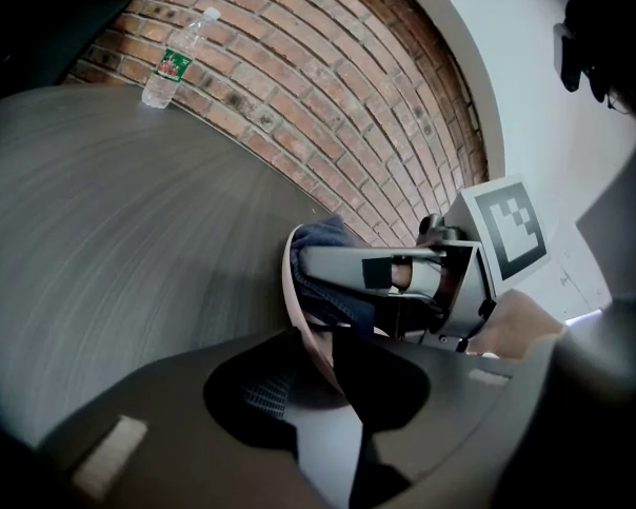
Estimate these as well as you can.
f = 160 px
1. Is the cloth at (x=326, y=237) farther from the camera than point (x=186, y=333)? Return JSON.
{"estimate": true}
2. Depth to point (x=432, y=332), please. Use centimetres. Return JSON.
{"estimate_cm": 8.5}
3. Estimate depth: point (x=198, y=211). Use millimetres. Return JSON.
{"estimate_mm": 128}
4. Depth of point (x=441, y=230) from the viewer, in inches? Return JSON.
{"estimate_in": 3.7}
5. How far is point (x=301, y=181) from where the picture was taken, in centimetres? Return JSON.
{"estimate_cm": 44.8}
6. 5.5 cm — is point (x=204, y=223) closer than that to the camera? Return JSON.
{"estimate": false}
